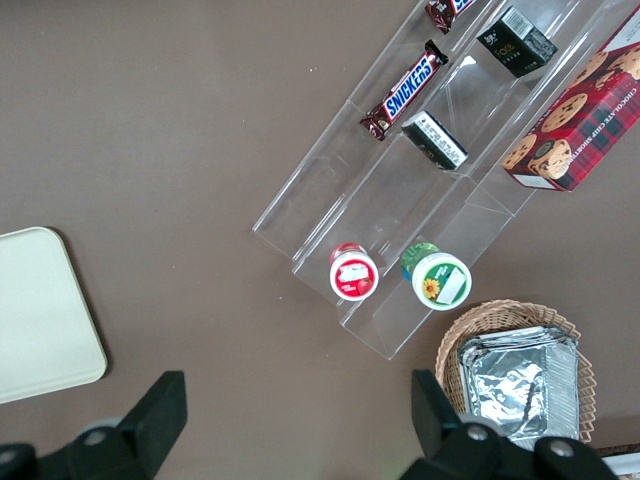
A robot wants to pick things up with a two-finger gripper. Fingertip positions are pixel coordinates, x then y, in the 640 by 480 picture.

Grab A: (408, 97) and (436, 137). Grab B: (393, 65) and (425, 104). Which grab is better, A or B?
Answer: B

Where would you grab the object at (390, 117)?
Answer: [[388, 79], [420, 103]]

